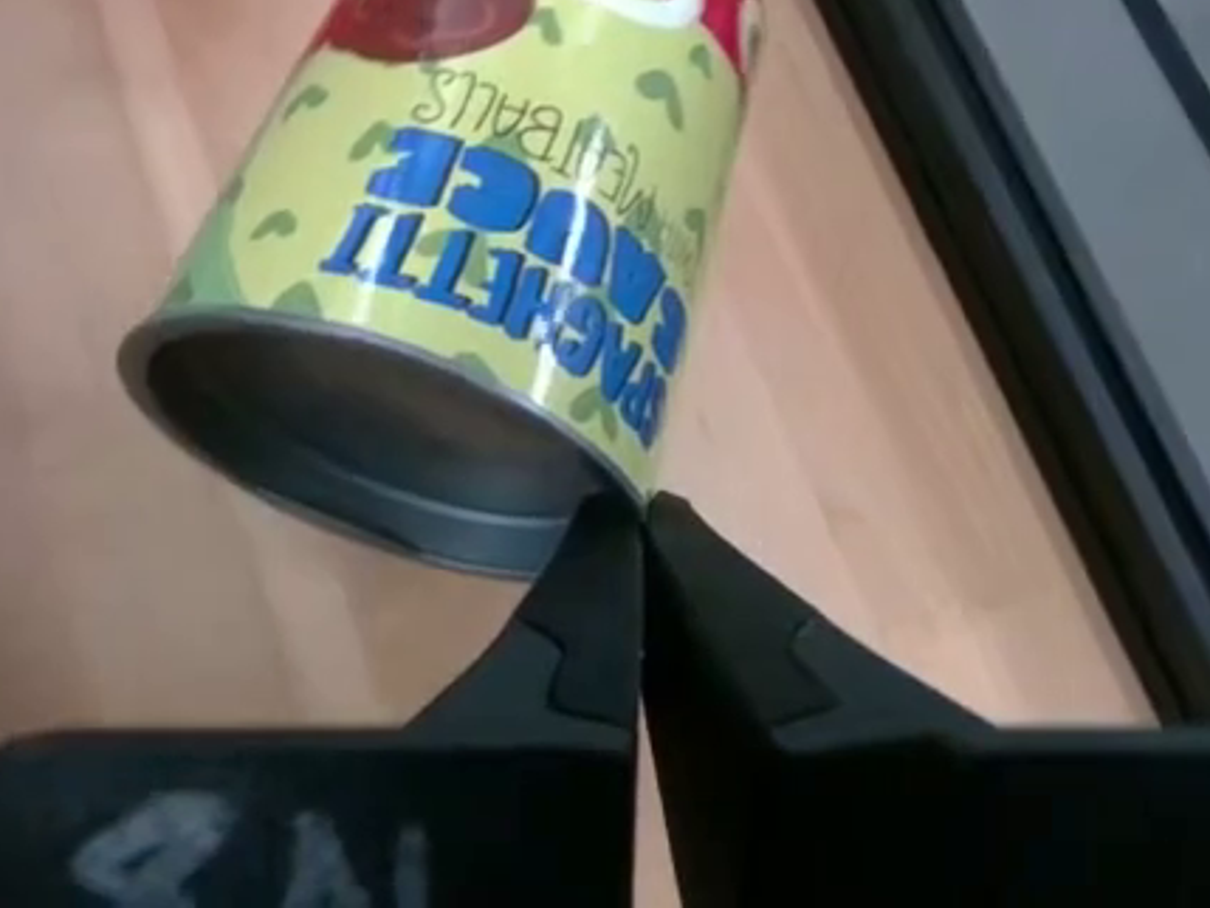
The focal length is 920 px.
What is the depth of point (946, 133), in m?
0.197
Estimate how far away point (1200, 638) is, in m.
0.176
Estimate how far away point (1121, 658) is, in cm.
18.9
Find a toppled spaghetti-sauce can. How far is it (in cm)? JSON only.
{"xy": [497, 204], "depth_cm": 9.2}
